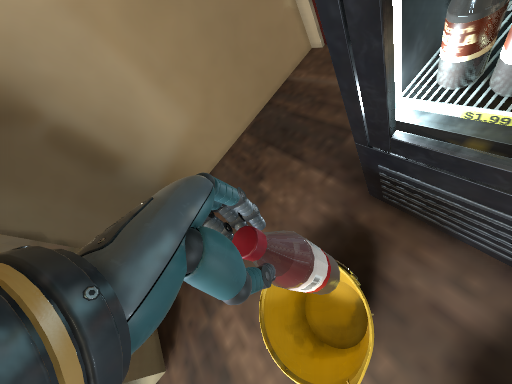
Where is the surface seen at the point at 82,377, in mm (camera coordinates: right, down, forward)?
(-41, 43, 46)

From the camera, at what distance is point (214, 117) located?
1.262m

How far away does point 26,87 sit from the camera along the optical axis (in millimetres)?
782

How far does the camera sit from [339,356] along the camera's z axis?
0.553 m

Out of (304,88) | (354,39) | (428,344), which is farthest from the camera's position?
(304,88)

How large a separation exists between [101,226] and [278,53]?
1581mm

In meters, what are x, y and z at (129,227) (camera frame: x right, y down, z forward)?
(-0.053, 0.015, 0.082)

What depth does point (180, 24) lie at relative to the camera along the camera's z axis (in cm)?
95.1

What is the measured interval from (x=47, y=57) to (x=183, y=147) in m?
0.646

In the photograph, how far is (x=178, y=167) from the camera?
1288 millimetres

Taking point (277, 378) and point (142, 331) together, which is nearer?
point (142, 331)

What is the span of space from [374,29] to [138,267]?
362mm

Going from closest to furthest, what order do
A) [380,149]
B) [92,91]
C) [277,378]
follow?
[380,149] → [277,378] → [92,91]

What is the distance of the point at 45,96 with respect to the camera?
821 millimetres

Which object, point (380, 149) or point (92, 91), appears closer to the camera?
point (380, 149)

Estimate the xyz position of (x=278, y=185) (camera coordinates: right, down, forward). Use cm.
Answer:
(11.9, -3.4, 103.4)

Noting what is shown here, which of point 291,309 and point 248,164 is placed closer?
point 291,309

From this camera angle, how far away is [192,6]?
0.943 metres

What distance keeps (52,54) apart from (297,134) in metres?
1.127

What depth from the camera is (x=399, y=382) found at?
52.0 cm

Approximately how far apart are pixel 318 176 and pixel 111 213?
1229 mm

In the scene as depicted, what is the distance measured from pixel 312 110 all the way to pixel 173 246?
1.222 metres

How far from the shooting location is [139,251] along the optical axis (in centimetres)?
7.2
